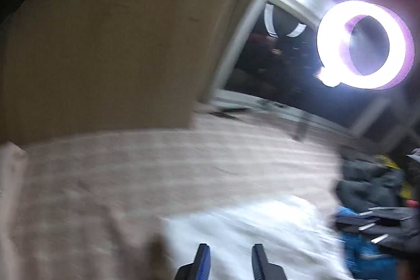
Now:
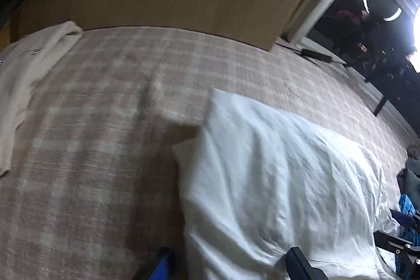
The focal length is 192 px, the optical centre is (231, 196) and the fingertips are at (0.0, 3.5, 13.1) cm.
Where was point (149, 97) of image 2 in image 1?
[117, 231]
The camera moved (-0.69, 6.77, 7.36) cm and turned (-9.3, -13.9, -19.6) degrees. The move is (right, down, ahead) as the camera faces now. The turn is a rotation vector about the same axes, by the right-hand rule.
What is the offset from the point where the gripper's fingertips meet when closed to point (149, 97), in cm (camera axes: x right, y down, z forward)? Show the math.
Same point in image 1: (117, 231)
Lens distortion: too large to triangulate
Depth by eye ≈ 16.9 cm
Right of the camera ≈ -8.7 cm
Down from the camera ≈ -10.4 cm
From the fingertips = (right, down, depth) - fingertips = (-8.7, -10.4, 16.9) - (0.0, 3.5, 13.1) = (-8.7, -13.9, 3.8) cm
Between the fingers? no
